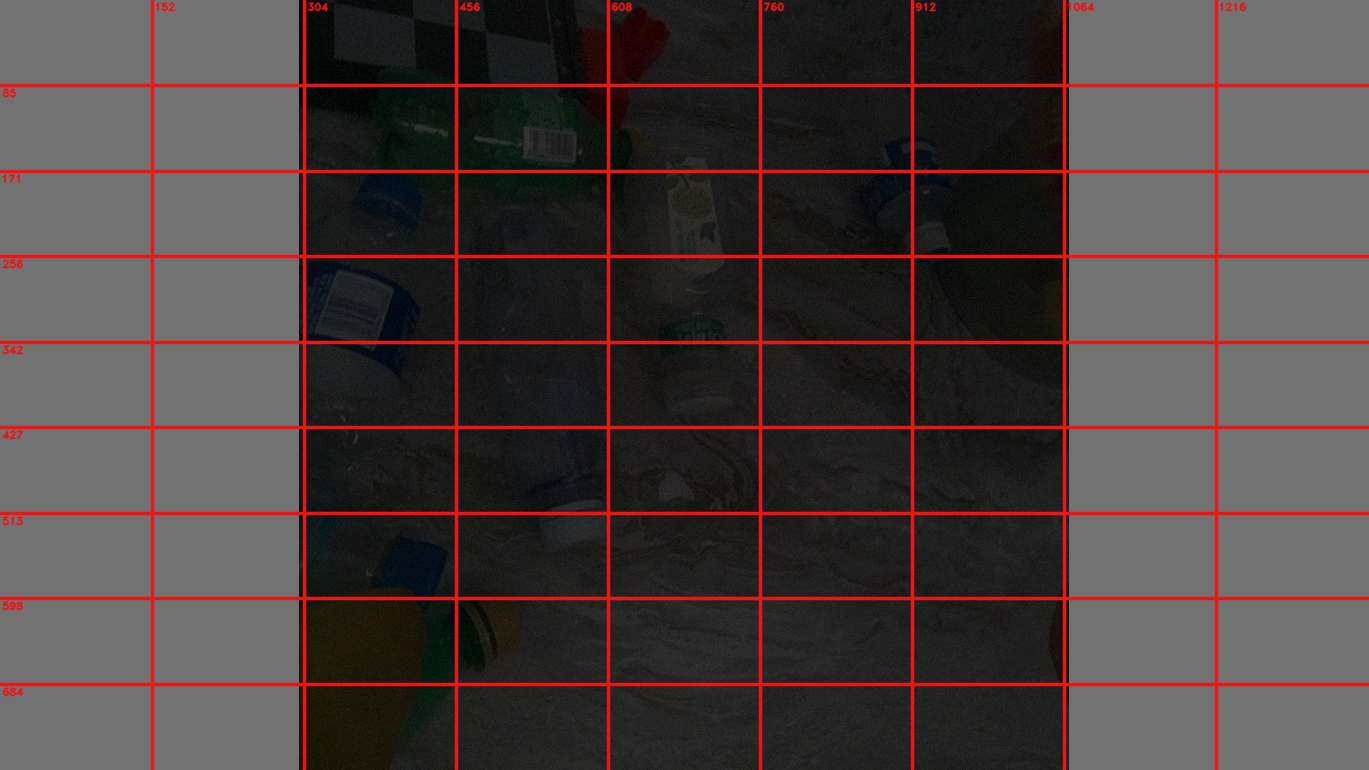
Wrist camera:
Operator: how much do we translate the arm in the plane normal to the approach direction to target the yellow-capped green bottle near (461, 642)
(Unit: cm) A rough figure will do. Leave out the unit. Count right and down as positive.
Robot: -12, 14
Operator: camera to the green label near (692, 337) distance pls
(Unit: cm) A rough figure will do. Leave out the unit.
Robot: 36
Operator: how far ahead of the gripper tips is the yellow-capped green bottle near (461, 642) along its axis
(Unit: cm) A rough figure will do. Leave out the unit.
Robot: 13
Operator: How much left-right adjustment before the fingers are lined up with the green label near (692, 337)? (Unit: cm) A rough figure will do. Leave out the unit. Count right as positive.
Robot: -2
